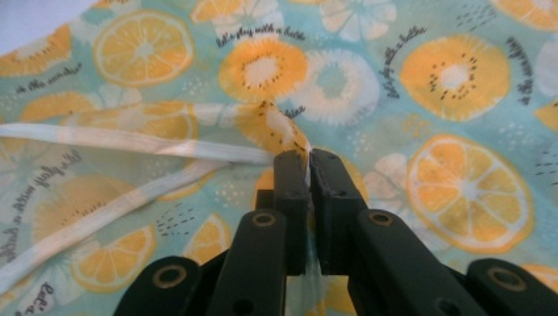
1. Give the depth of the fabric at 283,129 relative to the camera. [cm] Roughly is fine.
Maybe 11 cm.
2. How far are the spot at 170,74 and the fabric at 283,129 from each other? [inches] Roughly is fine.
My estimate is 3 in.
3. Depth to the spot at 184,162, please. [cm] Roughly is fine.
12 cm.
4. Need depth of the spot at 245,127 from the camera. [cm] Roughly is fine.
Around 12 cm.
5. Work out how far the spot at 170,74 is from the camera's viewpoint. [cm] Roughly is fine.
Estimated at 15 cm.
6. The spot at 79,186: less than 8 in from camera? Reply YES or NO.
YES
